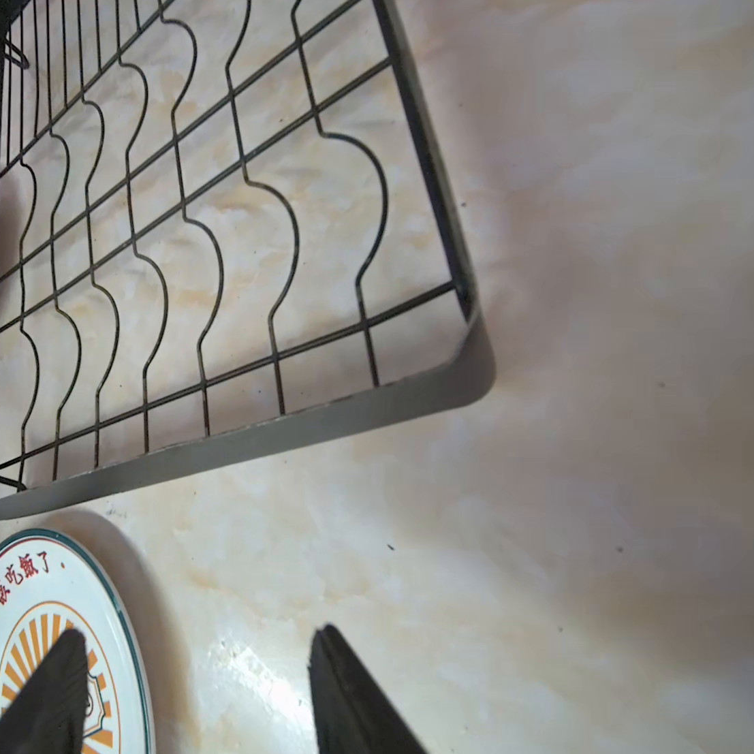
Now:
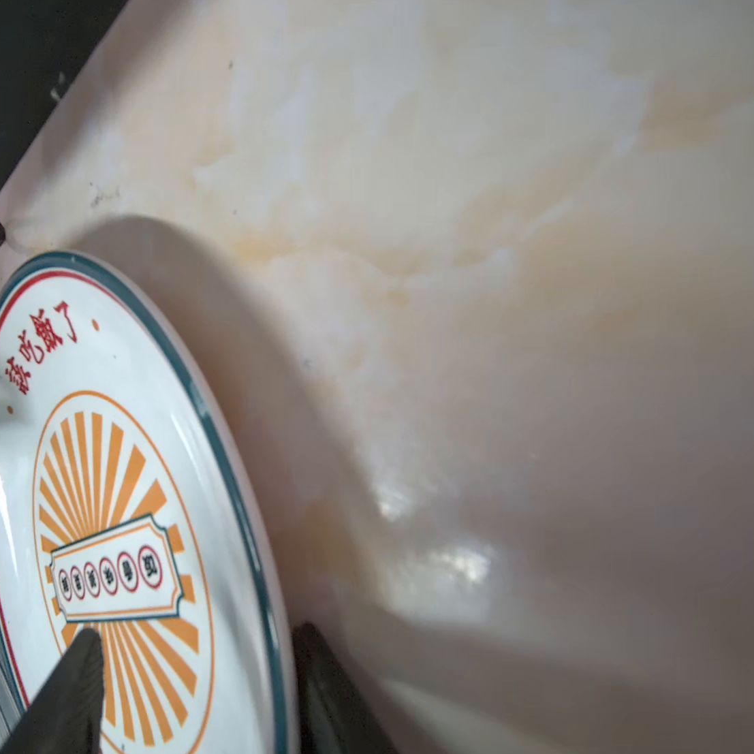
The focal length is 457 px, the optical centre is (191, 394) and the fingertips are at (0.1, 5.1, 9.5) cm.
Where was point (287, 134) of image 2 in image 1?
[218, 537]
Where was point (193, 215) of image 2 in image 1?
[169, 549]
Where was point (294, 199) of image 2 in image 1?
[219, 566]
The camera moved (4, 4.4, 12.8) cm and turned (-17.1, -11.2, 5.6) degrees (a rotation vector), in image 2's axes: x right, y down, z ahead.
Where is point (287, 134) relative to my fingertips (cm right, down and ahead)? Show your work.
Match in image 1: (218, 537)
Lens distortion: small, but non-square pixels can throw off triangulation
Estimated depth ≈ 9.4 cm
Right of the camera ≈ 2.0 cm
Down from the camera ≈ -5.0 cm
Offset = (right, down, depth) - fingertips = (2.0, -5.0, 9.4) - (0.1, 5.1, 9.5) = (1.9, -10.1, -0.1) cm
Between the fingers? no
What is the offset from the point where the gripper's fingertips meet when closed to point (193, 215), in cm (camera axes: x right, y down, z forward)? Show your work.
Match in image 1: (169, 549)
Lens distortion: small, but non-square pixels can throw off triangulation
Estimated depth ≈ 11.8 cm
Right of the camera ≈ 0.0 cm
Down from the camera ≈ -4.3 cm
Offset = (right, down, depth) - fingertips = (0.0, -4.3, 11.8) - (0.1, 5.1, 9.5) = (-0.1, -9.4, 2.3) cm
Between the fingers? no
